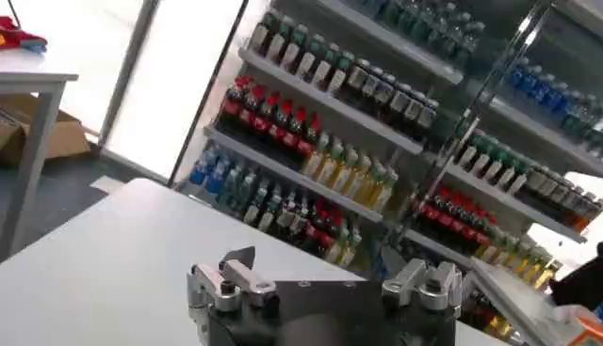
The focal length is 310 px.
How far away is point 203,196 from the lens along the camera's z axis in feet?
4.577

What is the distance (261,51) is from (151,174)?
119.8 cm

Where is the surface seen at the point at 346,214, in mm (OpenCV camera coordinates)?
(224, 194, 1592)

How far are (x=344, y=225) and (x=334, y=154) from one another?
371 mm

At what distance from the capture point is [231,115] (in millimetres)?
1334

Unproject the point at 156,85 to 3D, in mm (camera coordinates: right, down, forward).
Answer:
(-883, -558, 1875)

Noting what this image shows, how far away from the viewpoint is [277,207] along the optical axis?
1424 millimetres

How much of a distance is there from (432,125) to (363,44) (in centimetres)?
52.7

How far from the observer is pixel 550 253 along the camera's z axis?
1705 millimetres

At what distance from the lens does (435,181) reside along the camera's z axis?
127.0 centimetres

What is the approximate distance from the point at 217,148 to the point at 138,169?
78.9 centimetres

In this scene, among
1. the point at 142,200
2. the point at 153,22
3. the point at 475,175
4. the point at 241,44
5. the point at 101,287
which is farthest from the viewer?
the point at 153,22

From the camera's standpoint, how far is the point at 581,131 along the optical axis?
1.429m

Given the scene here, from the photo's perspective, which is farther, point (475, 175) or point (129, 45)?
point (129, 45)

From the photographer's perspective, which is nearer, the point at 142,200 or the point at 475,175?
the point at 142,200

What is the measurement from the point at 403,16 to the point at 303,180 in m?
0.807

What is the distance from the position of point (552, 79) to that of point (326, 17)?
1053 mm

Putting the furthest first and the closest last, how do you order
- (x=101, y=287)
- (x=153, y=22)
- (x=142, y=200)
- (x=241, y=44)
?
(x=153, y=22)
(x=241, y=44)
(x=142, y=200)
(x=101, y=287)

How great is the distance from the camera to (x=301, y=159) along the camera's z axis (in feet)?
4.612

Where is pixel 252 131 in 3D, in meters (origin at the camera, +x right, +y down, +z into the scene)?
(-0.220, -0.201, 1.361)

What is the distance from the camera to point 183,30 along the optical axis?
179.8cm

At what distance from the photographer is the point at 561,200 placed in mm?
1485
